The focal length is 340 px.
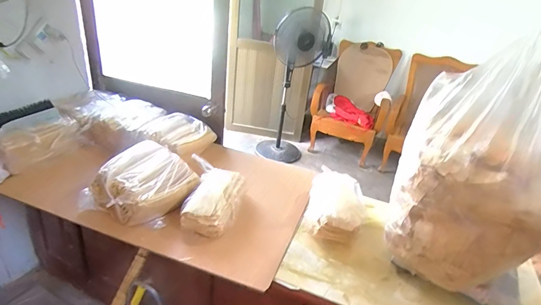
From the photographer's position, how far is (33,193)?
4.280 ft

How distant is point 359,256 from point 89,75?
1.48 m

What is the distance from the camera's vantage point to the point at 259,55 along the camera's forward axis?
2.88 meters

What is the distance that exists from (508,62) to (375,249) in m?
0.66

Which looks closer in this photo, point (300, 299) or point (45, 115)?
point (300, 299)

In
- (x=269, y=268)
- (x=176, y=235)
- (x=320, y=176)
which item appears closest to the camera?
(x=269, y=268)

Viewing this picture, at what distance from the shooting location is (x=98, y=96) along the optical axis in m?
1.62

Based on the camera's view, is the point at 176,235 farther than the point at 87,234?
No

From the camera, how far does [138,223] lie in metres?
1.07

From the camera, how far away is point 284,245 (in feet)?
3.55

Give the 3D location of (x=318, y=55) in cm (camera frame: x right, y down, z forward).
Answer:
(38.5, -77.5, 271.2)

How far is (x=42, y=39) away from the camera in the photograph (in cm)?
136.3

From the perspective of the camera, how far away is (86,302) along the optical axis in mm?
1573

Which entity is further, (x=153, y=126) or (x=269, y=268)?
(x=153, y=126)

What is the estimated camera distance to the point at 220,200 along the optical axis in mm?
1098

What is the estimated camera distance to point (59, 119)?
1.38m

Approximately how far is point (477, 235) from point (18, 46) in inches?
65.58

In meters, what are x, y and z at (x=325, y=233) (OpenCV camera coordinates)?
(0.177, 0.263, 1.094)

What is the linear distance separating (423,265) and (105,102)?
149.5cm

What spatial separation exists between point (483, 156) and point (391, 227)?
0.966ft

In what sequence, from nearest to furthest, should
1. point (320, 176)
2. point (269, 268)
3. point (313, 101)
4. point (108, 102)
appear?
point (269, 268), point (320, 176), point (108, 102), point (313, 101)

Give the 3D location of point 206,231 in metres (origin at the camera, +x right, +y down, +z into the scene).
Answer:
(-0.200, 0.248, 1.062)

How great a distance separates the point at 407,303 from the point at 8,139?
1.45 meters
